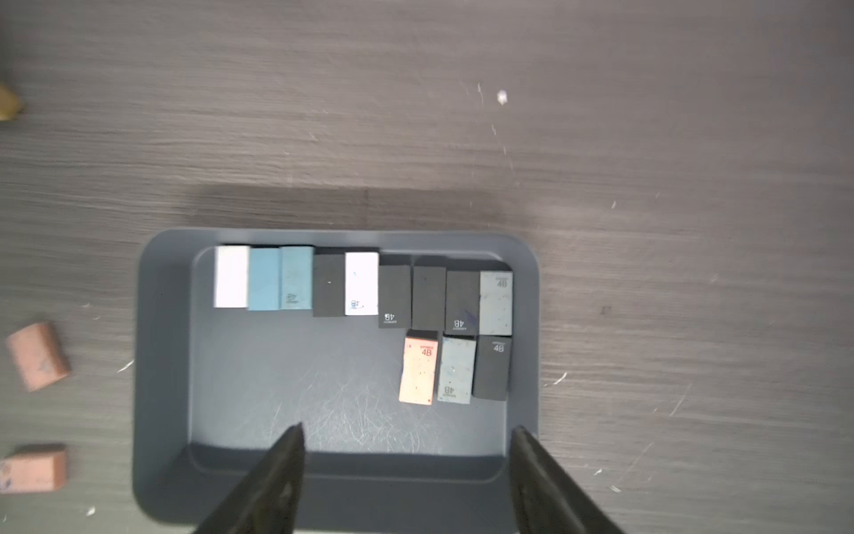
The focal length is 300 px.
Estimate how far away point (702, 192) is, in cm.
23.2
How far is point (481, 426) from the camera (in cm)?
23.2
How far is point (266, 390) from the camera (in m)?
0.239
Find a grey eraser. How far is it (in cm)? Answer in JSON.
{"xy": [493, 347], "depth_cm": 22.2}
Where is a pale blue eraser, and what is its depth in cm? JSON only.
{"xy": [298, 256], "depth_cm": 22.6}
